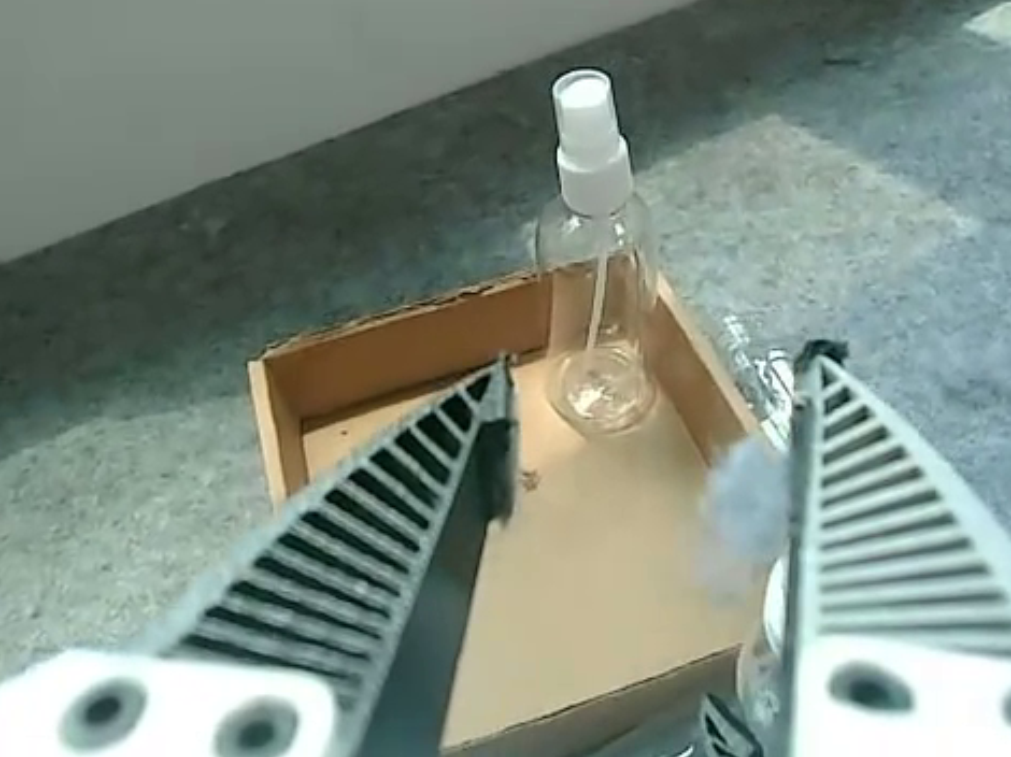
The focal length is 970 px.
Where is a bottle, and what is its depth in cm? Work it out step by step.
Position in the image: (594, 244)
Opposite edges: (536, 257), (652, 247)
Size in the image = sqrt((652 - 536)**2 + (257 - 247)**2) = 116 px
Actual size ~ 4.0 cm
Distance from the camera = focal length * actual size / size in the image = 970 * 4.0 / 116 = 33.4 cm
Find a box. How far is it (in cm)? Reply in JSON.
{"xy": [594, 622], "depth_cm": 31.3}
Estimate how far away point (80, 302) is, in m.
0.429
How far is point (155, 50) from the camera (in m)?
0.431
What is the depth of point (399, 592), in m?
0.093
